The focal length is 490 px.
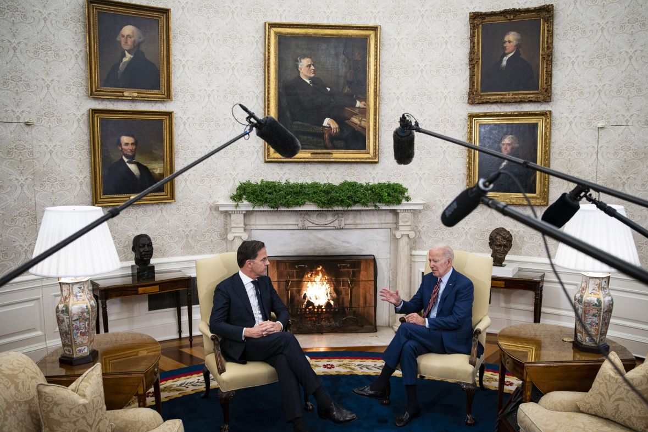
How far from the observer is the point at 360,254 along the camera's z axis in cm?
630

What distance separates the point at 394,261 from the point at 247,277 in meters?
2.67

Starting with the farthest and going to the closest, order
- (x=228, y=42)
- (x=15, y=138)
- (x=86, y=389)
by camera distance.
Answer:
(x=228, y=42), (x=15, y=138), (x=86, y=389)

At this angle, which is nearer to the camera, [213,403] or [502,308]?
[213,403]

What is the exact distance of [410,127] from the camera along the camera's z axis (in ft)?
8.87

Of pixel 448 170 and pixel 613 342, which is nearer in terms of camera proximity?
pixel 613 342

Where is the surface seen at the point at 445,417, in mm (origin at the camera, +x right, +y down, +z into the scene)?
(990, 1646, 3987)

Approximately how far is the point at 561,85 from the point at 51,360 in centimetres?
585

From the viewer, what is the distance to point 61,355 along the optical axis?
3.50 m

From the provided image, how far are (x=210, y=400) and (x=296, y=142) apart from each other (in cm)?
274

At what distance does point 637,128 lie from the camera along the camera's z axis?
5.41m

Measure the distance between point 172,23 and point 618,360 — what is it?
220 inches

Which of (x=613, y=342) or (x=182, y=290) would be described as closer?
(x=613, y=342)

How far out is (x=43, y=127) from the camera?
17.4 feet

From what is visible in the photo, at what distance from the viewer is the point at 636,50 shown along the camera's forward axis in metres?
5.38

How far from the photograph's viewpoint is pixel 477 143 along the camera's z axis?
20.1ft

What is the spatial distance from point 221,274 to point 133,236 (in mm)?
2001

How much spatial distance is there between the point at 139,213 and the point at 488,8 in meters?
4.89

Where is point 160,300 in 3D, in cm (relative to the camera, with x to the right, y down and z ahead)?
(-200, 103, 605)

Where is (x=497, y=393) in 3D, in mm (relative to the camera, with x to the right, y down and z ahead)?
(1574, 1611, 4424)

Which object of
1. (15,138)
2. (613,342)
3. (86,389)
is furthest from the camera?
(15,138)

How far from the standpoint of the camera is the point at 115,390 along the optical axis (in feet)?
10.8

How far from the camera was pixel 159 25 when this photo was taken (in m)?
5.77
